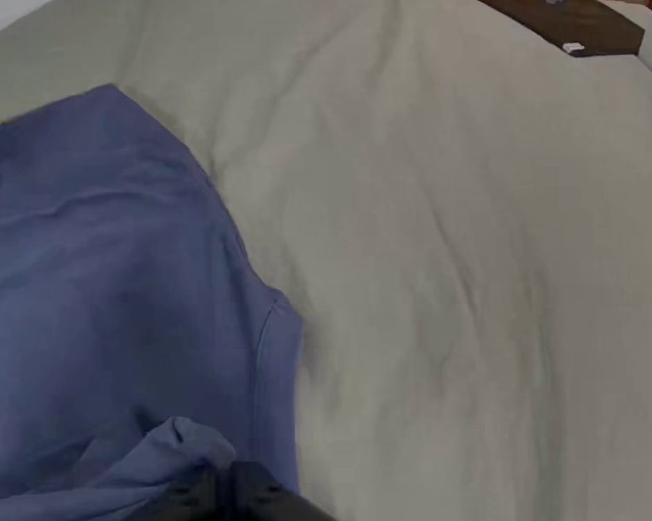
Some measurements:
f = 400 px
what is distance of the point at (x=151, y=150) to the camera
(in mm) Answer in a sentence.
It's about 244 mm away.
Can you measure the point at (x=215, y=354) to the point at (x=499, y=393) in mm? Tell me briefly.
Looks like 134 mm.
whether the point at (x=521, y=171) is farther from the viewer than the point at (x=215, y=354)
Yes.
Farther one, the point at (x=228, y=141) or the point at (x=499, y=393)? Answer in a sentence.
The point at (x=228, y=141) is further.
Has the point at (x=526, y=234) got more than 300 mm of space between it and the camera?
No.
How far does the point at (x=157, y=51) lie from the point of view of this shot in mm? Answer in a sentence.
That's 353 mm.
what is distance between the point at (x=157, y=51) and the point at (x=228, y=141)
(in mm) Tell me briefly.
Just about 192 mm.
